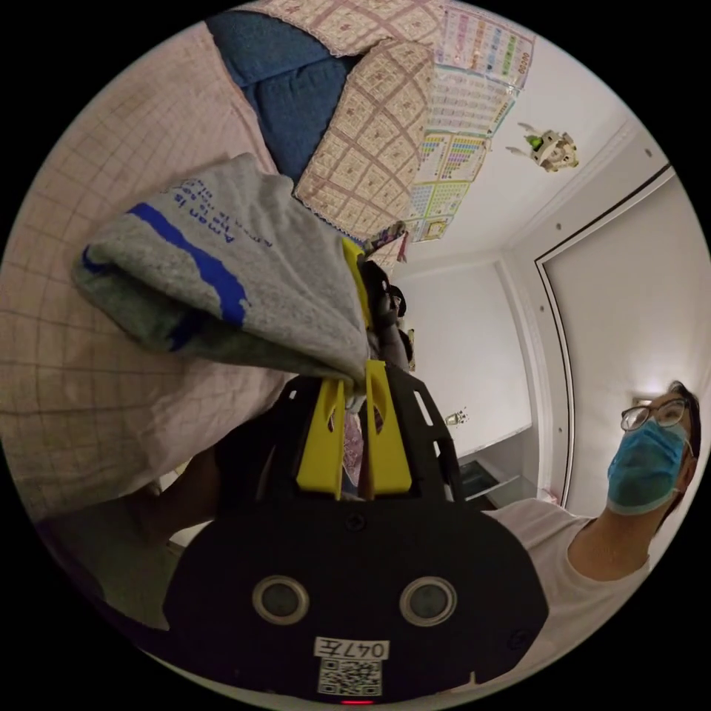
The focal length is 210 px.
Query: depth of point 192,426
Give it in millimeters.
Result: 140 millimeters
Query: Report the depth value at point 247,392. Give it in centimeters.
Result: 22.2 centimeters
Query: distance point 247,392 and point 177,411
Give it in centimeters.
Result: 10.3 centimeters
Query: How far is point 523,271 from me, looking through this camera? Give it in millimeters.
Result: 2310 millimeters
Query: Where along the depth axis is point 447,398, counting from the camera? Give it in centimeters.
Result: 264.3 centimeters
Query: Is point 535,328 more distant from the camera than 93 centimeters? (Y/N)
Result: Y
